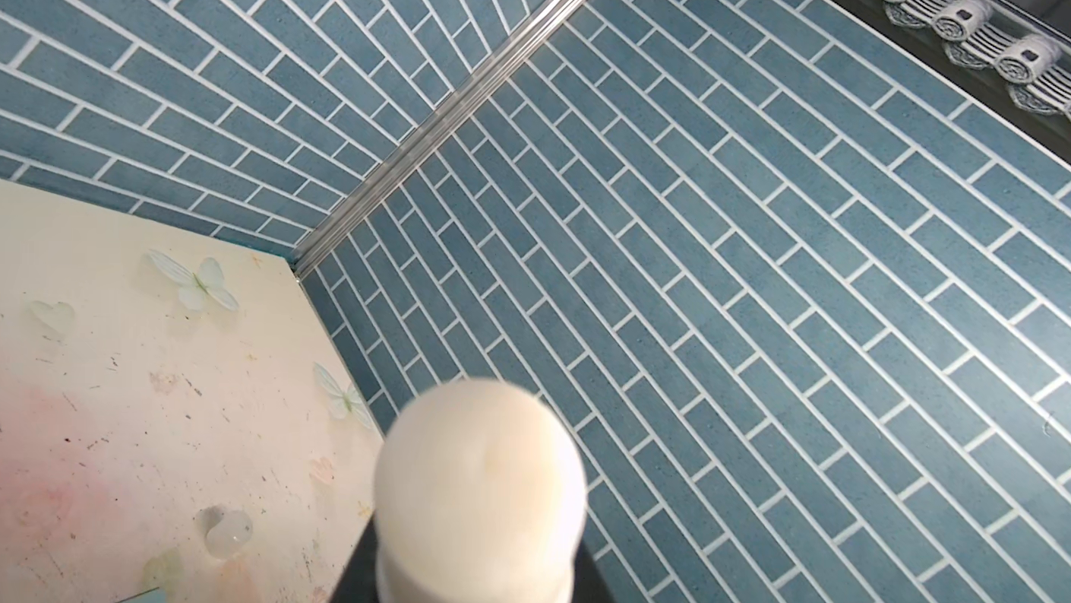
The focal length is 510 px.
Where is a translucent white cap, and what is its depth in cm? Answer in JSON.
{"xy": [478, 473], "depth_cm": 6.1}
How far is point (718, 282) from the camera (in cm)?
65.4
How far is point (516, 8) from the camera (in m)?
0.77
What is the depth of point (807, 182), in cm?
64.2
